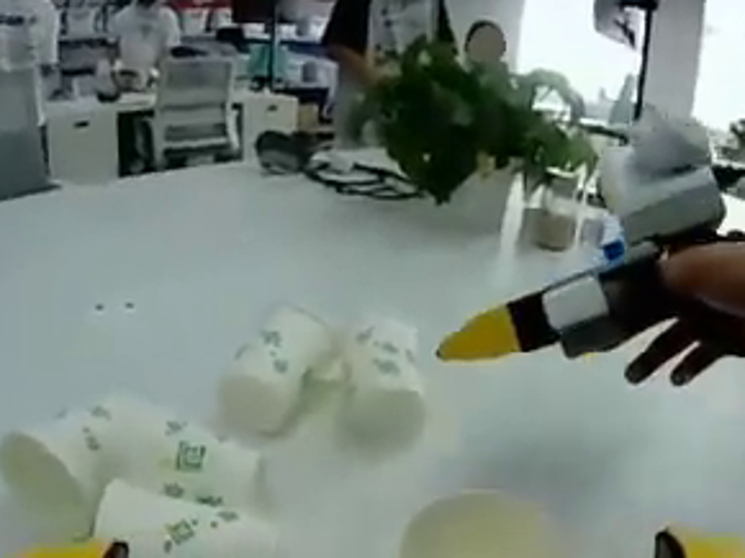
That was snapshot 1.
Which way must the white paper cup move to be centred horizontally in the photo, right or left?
right
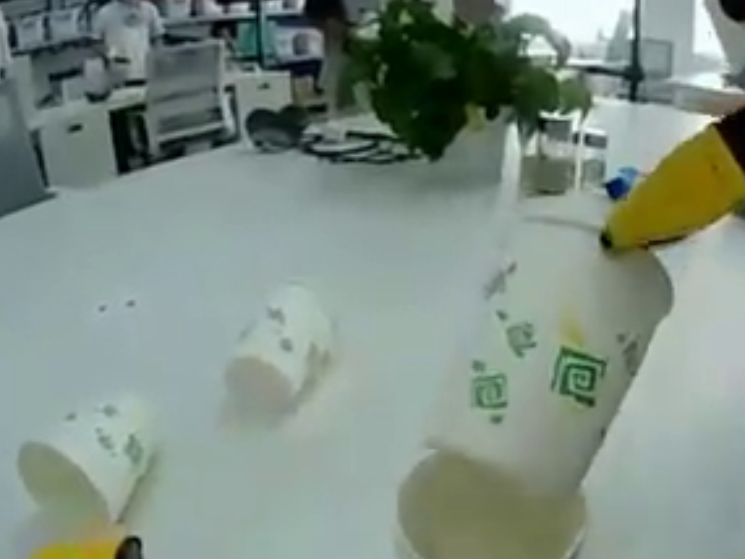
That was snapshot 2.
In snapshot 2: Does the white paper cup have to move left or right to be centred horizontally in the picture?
left
